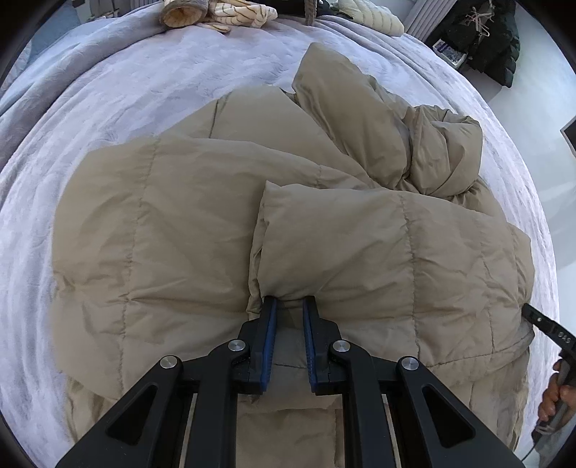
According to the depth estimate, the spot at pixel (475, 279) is 5 inches from the camera.
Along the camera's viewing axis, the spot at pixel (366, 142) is 6 inches out.
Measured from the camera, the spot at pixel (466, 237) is 5 inches away.
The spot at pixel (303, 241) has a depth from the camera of 4 inches.
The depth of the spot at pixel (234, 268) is 4 inches.
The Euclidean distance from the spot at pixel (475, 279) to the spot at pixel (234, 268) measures 6 inches.
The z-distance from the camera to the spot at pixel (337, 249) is 4 inches.
